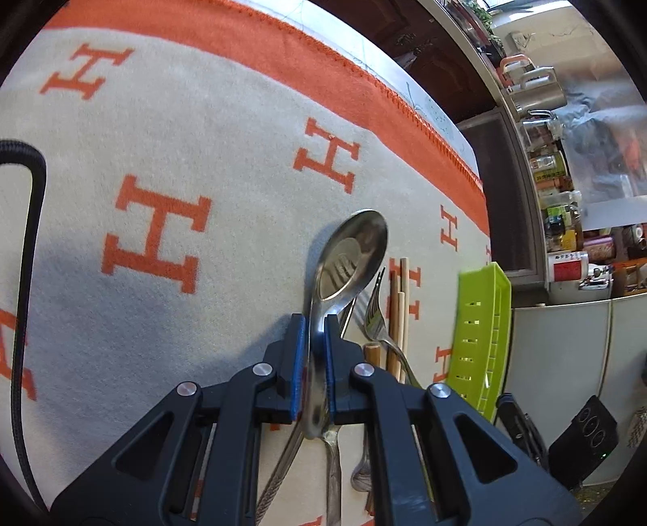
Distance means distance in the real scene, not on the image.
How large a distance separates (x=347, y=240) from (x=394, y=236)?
6.4 cm

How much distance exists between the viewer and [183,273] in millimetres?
98

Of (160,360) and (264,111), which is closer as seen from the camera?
(160,360)

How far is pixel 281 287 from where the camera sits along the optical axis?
4.96 inches

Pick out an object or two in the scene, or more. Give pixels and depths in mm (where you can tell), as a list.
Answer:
- H-patterned blanket (162, 162): 95 mm
- metal spoon (352, 255): 141 mm
- black cable (24, 283)

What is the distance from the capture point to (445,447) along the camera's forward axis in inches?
1.65

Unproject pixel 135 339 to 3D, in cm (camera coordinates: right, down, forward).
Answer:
(-7.8, 3.7, 8.1)

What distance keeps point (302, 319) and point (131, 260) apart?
0.084 metres

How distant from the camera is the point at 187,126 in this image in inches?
4.06

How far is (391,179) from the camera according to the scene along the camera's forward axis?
0.195 m

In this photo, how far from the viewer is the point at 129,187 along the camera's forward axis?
0.280 feet

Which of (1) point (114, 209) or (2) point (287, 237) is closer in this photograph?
(1) point (114, 209)

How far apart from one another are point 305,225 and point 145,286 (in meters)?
0.090

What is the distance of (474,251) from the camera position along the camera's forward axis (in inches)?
11.86

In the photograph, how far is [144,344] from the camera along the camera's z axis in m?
0.083

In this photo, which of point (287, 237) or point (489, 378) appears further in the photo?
point (489, 378)

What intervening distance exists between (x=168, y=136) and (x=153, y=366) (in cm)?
10.8

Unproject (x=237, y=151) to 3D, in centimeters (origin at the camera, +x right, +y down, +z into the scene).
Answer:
(-4.2, -5.4, 11.9)
